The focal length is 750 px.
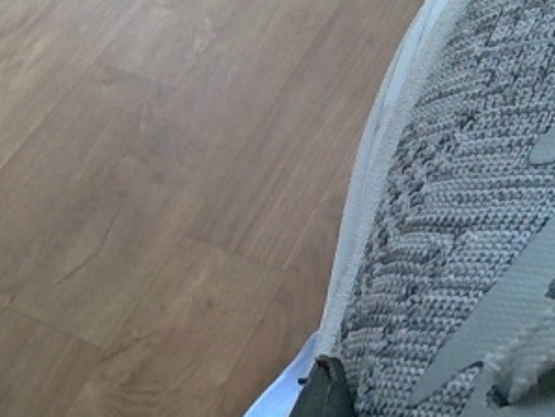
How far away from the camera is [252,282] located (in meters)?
0.650

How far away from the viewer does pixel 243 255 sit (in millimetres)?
667

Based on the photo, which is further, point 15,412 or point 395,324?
point 15,412

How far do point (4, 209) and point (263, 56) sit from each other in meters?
0.314

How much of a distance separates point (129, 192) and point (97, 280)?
9.8cm

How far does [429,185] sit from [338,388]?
3.3 cm

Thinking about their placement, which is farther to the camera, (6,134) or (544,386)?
(6,134)

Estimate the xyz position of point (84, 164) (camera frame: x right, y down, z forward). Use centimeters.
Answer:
(-19.3, -4.4, 74.7)

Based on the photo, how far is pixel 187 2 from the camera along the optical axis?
0.885m

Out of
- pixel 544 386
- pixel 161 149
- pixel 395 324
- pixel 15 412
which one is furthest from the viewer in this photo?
pixel 161 149

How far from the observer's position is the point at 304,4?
0.864m

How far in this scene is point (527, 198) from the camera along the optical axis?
9.3cm

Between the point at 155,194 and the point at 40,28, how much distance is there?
30.6 centimetres

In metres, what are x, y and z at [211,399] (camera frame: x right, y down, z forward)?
(-0.052, 0.152, 0.589)

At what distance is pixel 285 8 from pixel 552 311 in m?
0.822

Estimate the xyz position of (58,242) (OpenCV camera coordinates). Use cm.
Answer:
(-20.4, 3.2, 69.5)

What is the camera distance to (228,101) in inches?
30.75

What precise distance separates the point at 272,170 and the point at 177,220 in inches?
4.07

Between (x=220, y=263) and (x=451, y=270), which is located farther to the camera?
(x=220, y=263)

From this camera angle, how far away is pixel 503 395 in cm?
7.6

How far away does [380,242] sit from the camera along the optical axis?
10.5 centimetres

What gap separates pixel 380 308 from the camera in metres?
0.097

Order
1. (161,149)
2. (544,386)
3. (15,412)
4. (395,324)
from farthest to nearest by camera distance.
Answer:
(161,149), (15,412), (395,324), (544,386)
